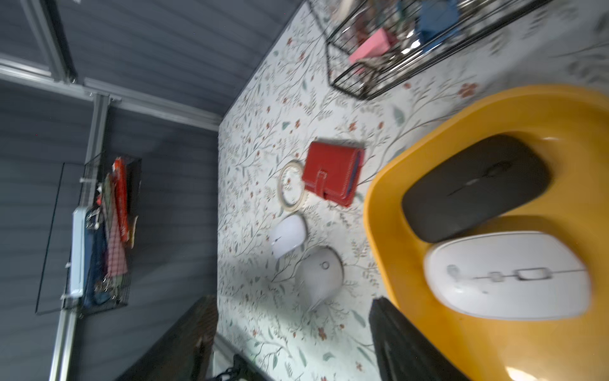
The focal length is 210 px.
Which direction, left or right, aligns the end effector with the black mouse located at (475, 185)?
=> right
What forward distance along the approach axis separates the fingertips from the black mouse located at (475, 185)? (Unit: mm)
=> 98
